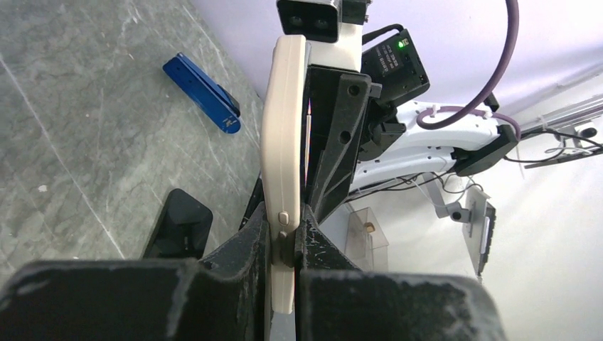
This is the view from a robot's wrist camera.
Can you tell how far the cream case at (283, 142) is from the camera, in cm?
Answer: 9.9
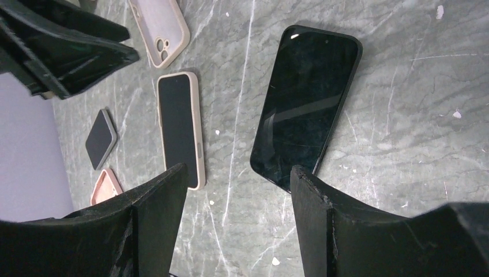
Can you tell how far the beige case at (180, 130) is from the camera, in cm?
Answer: 32.5
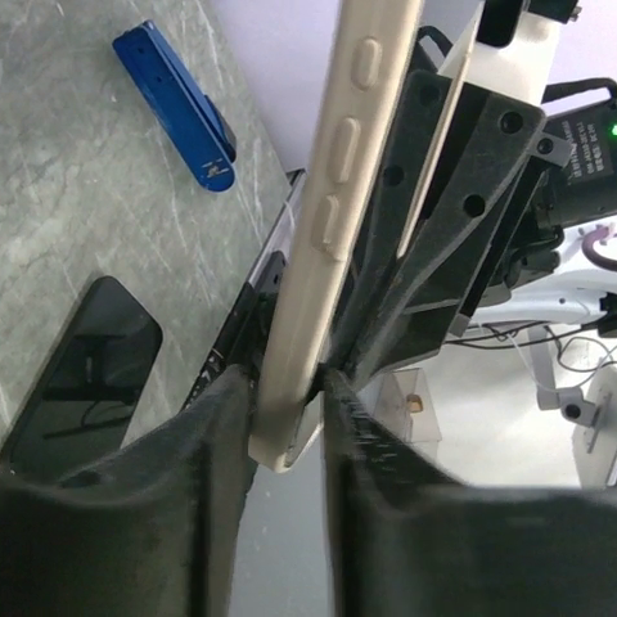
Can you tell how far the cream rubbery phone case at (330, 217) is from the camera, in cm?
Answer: 10.8
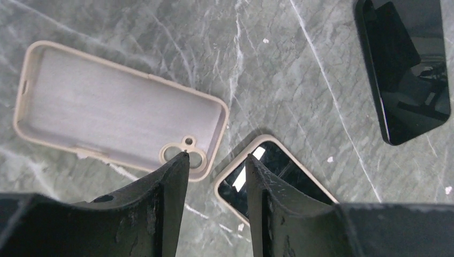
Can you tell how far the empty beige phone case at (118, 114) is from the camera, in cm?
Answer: 18.8
